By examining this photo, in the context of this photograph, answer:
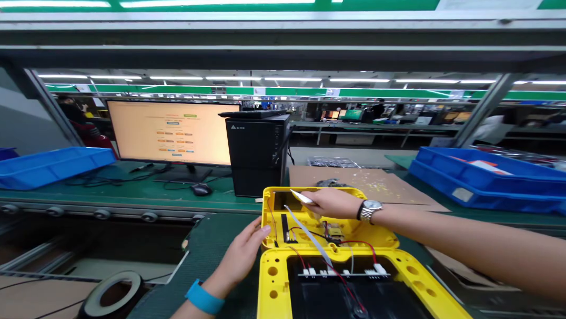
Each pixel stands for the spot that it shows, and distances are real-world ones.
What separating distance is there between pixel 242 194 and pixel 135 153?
1.784 feet

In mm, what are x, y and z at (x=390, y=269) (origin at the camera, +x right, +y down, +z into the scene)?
(183, 249, 276)

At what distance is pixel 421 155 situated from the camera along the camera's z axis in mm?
845

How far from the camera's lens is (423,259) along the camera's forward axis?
1.260 feet

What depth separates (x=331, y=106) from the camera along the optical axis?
4.371m

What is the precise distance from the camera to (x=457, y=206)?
24.39 inches

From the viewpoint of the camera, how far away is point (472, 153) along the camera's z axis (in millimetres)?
853

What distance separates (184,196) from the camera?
58.0 cm

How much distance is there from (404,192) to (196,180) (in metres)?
0.871

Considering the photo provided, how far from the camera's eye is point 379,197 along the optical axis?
2.072 feet

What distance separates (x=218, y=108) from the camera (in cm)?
61.6

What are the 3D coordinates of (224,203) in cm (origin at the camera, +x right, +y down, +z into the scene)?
(-20.8, 20.6, 55.8)

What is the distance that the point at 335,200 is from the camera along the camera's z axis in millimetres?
321

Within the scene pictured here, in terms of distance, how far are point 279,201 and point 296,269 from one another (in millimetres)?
278

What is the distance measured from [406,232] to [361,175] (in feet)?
1.956

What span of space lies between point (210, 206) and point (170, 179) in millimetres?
322

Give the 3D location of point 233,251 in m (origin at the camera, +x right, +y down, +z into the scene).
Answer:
(-0.082, 0.198, 0.251)

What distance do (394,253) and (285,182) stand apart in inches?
18.97
